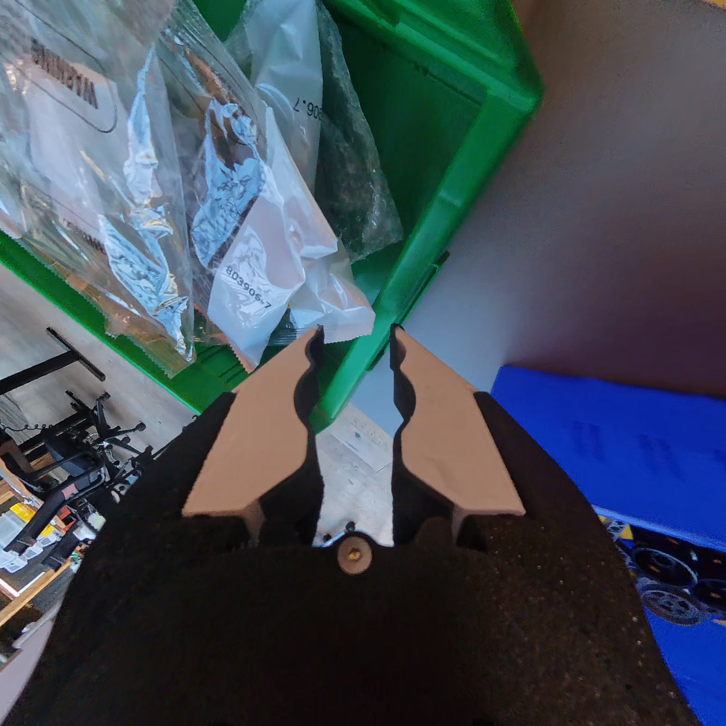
Q1. Of the spot at [124, 590] and the spot at [352, 422], which has the smaller depth?
A1. the spot at [124, 590]

Q2. Camera-to-spot at [406, 419] range (mm)?
A2. 104 mm

Q3. between the spot at [478, 495] and the spot at [162, 444] which is further from camera
A3. the spot at [162, 444]

Q4. Estimate the distance between the camera and the spot at [289, 77]. Use mm.
A4. 128 mm

Q5. Depth reading at the spot at [149, 385] (mm)?
A5. 2131 mm

